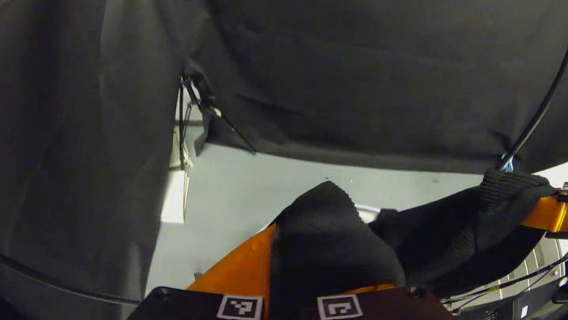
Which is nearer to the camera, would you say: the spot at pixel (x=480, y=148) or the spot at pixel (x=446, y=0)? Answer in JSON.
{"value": "spot at pixel (x=446, y=0)"}
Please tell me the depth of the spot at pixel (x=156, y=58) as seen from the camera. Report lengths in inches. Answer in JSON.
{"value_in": 30}
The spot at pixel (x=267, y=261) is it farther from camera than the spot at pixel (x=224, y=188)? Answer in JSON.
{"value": false}
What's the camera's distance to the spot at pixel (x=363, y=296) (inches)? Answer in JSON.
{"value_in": 3}
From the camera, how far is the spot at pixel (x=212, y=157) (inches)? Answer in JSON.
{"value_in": 48}
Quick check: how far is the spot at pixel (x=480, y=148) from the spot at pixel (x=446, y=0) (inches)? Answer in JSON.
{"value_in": 34}
